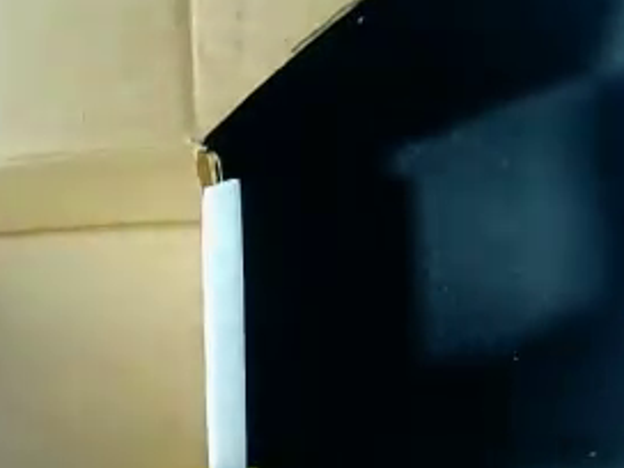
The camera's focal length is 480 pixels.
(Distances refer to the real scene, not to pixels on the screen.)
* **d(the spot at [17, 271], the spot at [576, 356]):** 15.7 centimetres
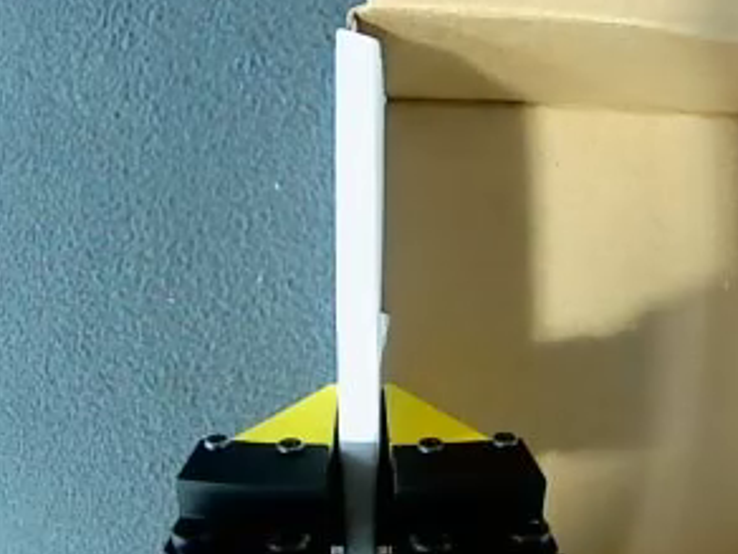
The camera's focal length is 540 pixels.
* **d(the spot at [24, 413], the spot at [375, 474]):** 9.7 centimetres
